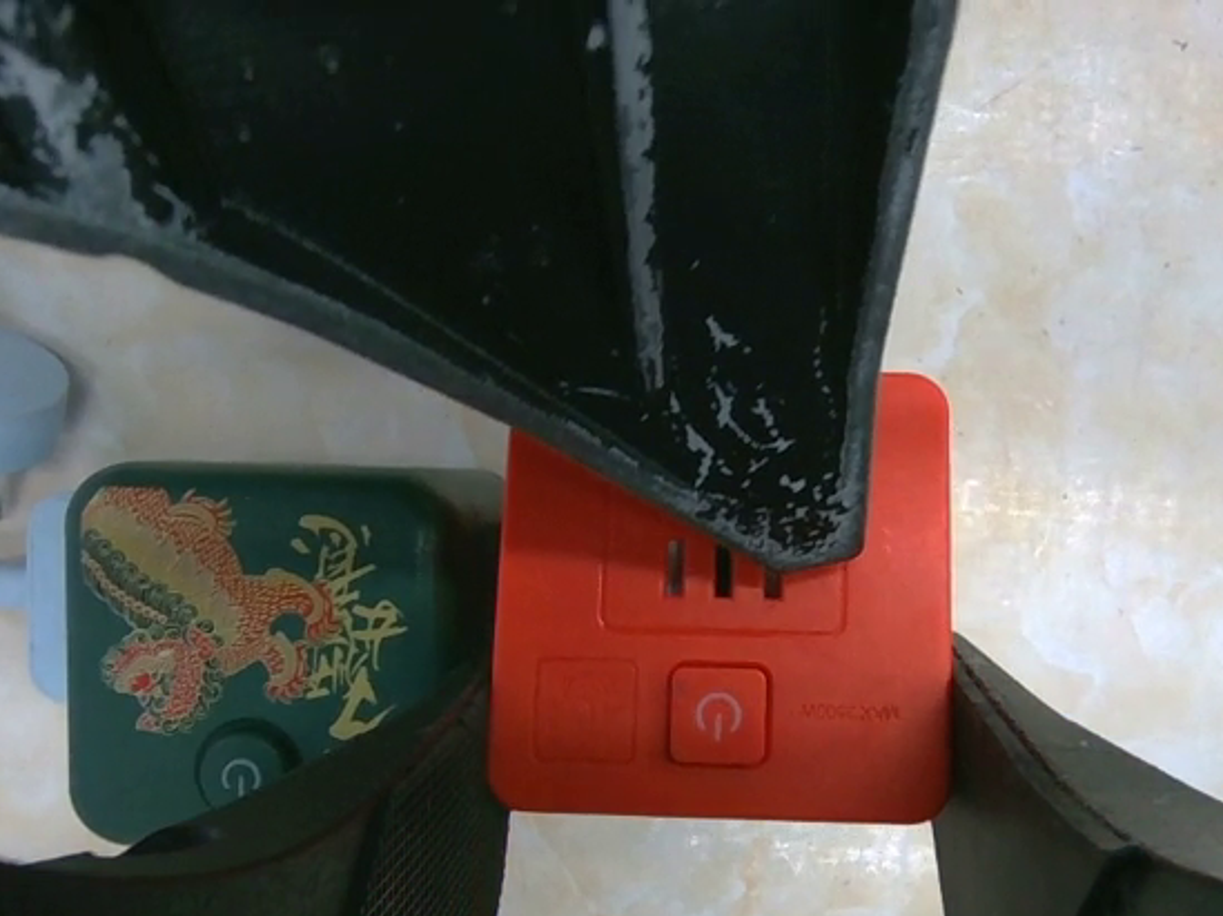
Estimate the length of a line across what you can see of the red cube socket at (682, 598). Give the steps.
True size ≈ 5.8 cm
Opposite edges: (500, 598), (950, 598)
Size in the image = 950 - 500 = 450 px
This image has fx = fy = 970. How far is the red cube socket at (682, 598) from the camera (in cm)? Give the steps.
Depth = focal length × true size / size in the image = 970 × 5.8 / 450 = 12.5 cm
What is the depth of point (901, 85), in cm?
7.7
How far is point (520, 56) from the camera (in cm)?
7.6
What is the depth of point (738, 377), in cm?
9.8
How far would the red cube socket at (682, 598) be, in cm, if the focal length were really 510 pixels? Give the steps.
Depth = focal length × true size / size in the image = 510 × 5.8 / 450 = 6.6 cm
